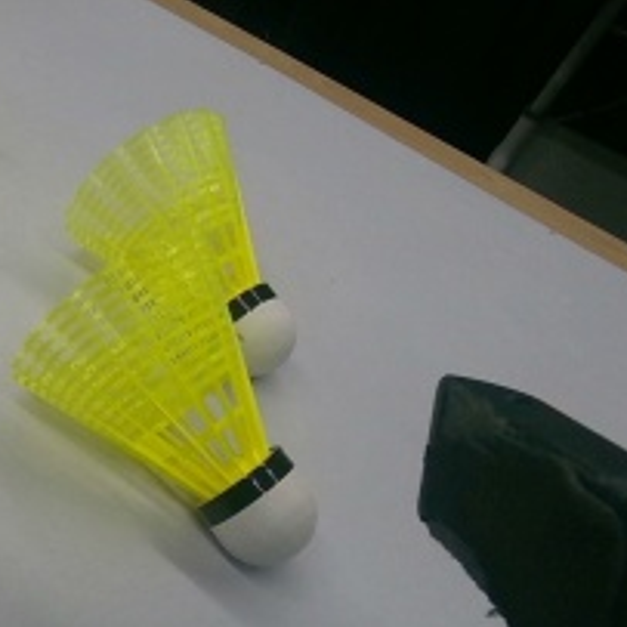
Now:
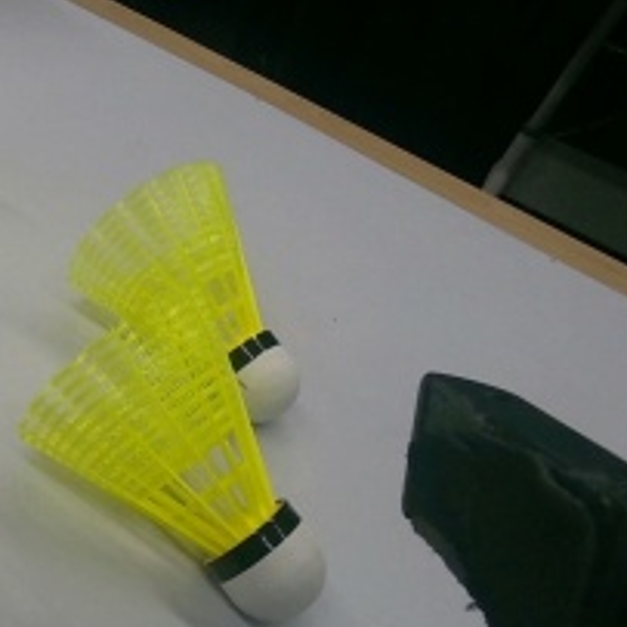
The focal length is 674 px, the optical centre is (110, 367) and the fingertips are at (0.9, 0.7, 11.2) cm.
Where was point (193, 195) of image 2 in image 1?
[194, 142]
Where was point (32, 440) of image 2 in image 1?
[25, 380]
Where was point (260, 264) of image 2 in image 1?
[259, 221]
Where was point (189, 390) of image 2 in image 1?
[186, 331]
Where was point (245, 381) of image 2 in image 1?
[242, 332]
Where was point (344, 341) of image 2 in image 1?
[342, 302]
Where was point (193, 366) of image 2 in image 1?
[190, 306]
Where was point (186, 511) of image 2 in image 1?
[179, 453]
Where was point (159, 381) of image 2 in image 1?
[155, 320]
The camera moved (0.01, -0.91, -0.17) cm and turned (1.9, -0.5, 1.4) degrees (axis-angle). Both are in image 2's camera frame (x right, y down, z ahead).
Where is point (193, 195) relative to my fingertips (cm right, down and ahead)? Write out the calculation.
In image 1: (194, 142)
Lens distortion: small
With the camera's turn undone = (194, 142) rotated by (-1.9, 0.5, -1.4) degrees = (194, 164)
Disparity in y = 164 - 195 = -31 px
Pixels from centre = 164 - 367 = -203 px
Depth = (focal length * move down - pixels from centre * move ahead) / disparity = (674 * (-0.91) - (-203) * (-0.17)) / (-31) = (-613.34 - 34.51) / (-31) = -647.85 / (-31) = 20.9 cm
Right of the camera = (x - centre x) * depth / focal length = (193 - 110) * 20.9 / 674 = 2.6 cm
Down from the camera = (y - centre y) * depth / focal length = (195 - 367) * 20.9 / 674 = -5.3 cm
Offset = (right, down, depth) - fingertips = (2.6, -5.3, 20.9) - (0.9, 0.7, 11.2) = (1.7, -6.0, 9.7) cm
Is that point where the fingertips would close? no
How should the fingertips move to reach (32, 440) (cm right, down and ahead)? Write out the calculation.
In image 1: (25, 380)
Lens distortion: small
With the camera's turn undone = (25, 380) rotated by (-1.9, 0.5, -1.4) degrees = (31, 404)
Disparity in y = 404 - 440 = -36 px
Pixels from centre = 404 - 367 = 37 px
Depth = (focal length * move down - pixels from centre * move ahead) / disparity = (674 * (-0.91) - 37 * (-0.17)) / (-36) = (-613.34 - (-6.29)) / (-36) = -607.05 / (-36) = 16.9 cm
Right of the camera = (x - centre x) * depth / focal length = (32 - 110) * 16.9 / 674 = -2.0 cm
Down from the camera = (y - centre y) * depth / focal length = (440 - 367) * 16.9 / 674 = 1.8 cm
Offset = (right, down, depth) - fingertips = (-2.0, 1.8, 16.9) - (0.9, 0.7, 11.2) = (-2.9, 1.1, 5.7) cm
Is that point where the fingertips would close? no
